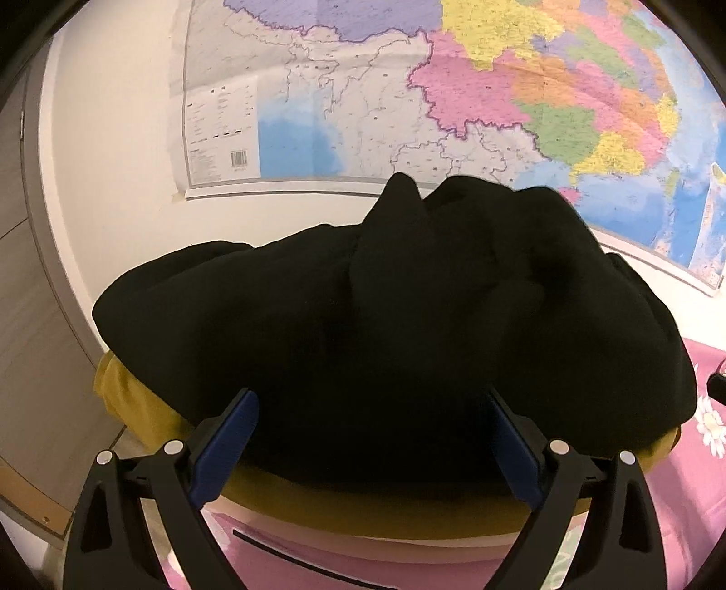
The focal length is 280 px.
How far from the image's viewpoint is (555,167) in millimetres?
214

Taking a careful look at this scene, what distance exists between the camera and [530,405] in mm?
101

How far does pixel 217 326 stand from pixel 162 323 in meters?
0.037

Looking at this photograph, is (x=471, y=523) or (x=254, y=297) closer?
(x=471, y=523)

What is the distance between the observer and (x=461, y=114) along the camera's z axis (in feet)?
0.704

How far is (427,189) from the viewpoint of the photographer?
0.889ft

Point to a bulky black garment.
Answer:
(409,318)

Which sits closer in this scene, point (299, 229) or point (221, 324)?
point (221, 324)

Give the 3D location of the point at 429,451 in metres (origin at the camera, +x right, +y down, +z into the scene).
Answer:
(0.026, 0.056, 0.100)

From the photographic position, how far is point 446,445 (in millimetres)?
100

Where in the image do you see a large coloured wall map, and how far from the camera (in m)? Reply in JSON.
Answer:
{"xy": [454, 91], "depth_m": 0.202}

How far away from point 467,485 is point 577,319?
94mm

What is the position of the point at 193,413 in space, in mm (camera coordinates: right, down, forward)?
(-87, 52, 116)

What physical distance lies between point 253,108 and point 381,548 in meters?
0.419

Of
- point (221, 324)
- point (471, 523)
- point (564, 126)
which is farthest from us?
point (564, 126)

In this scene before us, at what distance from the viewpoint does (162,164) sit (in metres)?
0.308

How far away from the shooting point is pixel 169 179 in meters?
0.322

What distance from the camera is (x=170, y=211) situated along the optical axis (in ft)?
1.172

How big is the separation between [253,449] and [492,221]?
194 millimetres
